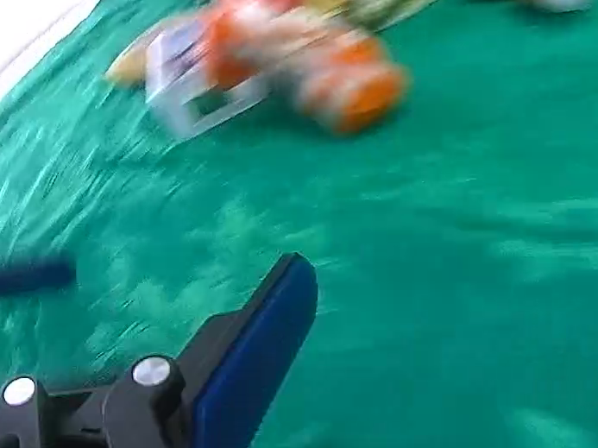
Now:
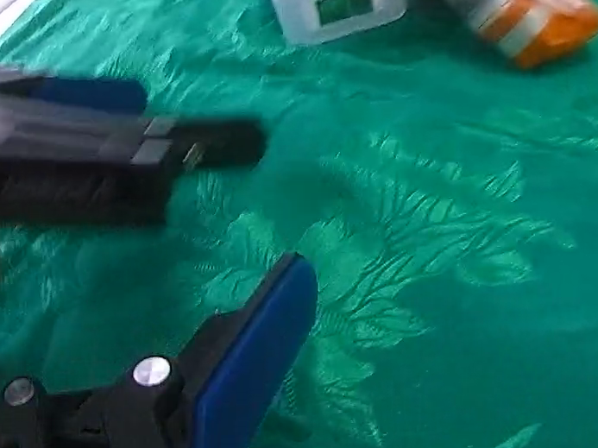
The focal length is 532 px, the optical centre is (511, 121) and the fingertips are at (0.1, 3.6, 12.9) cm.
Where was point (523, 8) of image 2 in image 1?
[329, 87]
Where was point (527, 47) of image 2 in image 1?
[339, 118]
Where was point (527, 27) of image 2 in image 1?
[335, 102]
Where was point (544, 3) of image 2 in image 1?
[349, 78]
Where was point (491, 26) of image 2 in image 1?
[307, 106]
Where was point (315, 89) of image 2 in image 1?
[192, 175]
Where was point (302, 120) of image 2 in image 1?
[177, 202]
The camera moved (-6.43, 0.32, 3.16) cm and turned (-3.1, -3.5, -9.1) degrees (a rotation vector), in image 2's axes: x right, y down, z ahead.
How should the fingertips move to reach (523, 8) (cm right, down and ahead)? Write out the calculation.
In image 1: (329, 87)
Lens distortion: small
Corrected for the turn = (329, 87) rotated by (3.1, 3.5, 9.1) degrees = (373, 33)
Disparity in x = 373 - 523 = -150 px
Pixels from centre = 373 - 511 = -138 px
Depth = (focal length * move right - pixels from centre * move ahead) / disparity = (532 * (-6.43) - (-138) * 3.16) / (-150) = (-3420.76 - (-436.08)) / (-150) = -2984.68 / (-150) = 19.9 cm
Right of the camera = (x - centre x) * depth / focal length = (523 - 511) * 19.9 / 532 = 0.4 cm
Down from the camera = (y - centre y) * depth / focal length = (8 - 121) * 19.9 / 532 = -4.2 cm
Offset = (right, down, depth) - fingertips = (0.4, -4.2, 19.9) - (0.1, 3.6, 12.9) = (0.3, -7.8, 7.0) cm
If I closed now, would that point be between the fingertips? no
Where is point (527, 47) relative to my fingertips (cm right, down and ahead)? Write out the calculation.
In image 1: (339, 118)
Lens distortion: small
Corrected for the turn = (339, 118) rotated by (3.1, 3.5, 9.1) degrees = (378, 65)
Disparity in x = 378 - 527 = -149 px
Pixels from centre = 378 - 511 = -133 px
Depth = (focal length * move right - pixels from centre * move ahead) / disparity = (532 * (-6.43) - (-133) * 3.16) / (-149) = (-3420.76 - (-420.28)) / (-149) = -3000.48 / (-149) = 20.1 cm
Right of the camera = (x - centre x) * depth / focal length = (527 - 511) * 20.1 / 532 = 0.6 cm
Down from the camera = (y - centre y) * depth / focal length = (47 - 121) * 20.1 / 532 = -2.8 cm
Offset = (right, down, depth) - fingertips = (0.6, -2.8, 20.1) - (0.1, 3.6, 12.9) = (0.5, -6.4, 7.2) cm
If I closed now, would that point be between the fingertips? no
